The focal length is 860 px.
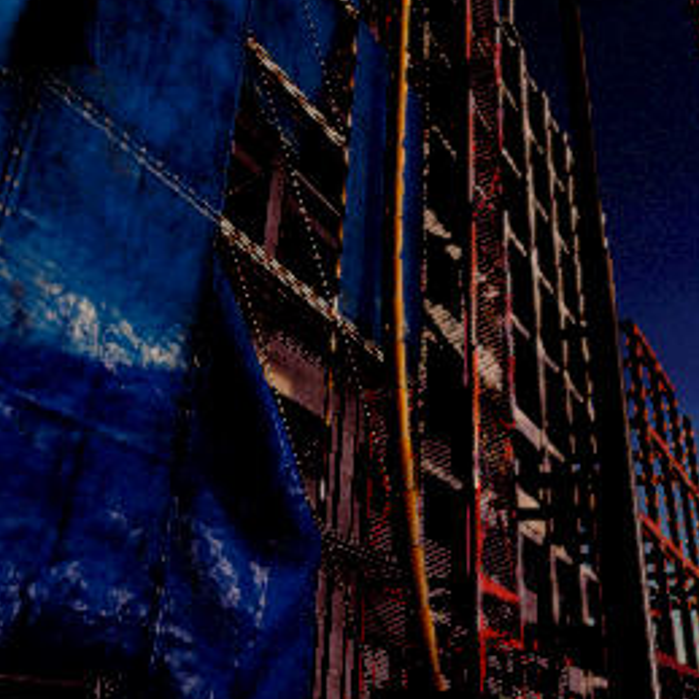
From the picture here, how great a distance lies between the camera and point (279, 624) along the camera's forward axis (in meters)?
14.0

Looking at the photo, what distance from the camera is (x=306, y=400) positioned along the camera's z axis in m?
19.4

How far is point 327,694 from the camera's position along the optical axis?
1860cm

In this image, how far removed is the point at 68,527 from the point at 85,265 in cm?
315

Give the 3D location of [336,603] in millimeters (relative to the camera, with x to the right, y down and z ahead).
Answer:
(-320, 5073, 19294)

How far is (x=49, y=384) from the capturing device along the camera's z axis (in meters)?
10.3

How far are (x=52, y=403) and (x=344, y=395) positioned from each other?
36.1 feet

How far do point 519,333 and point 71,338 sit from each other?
27.4 meters

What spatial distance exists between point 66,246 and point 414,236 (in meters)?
11.9

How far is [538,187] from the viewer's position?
4730 centimetres

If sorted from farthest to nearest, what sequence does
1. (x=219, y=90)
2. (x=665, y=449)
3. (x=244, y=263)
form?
(x=665, y=449)
(x=244, y=263)
(x=219, y=90)

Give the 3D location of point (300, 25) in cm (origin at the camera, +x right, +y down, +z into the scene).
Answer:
(-108, -722, 1817)

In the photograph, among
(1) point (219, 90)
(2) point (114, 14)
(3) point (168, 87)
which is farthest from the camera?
(1) point (219, 90)

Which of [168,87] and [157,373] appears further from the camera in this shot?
[168,87]

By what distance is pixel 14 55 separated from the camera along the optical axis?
9.99 meters

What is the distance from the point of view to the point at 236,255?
593 inches

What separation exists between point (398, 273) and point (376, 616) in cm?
722

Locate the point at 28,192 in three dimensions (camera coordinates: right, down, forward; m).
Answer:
(-3.92, -1.94, 10.22)

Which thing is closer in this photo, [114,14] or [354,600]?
[114,14]

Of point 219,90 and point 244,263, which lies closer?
point 219,90

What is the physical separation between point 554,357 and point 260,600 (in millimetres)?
29222

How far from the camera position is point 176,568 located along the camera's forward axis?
1208 centimetres

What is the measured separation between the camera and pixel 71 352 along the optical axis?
1068 centimetres
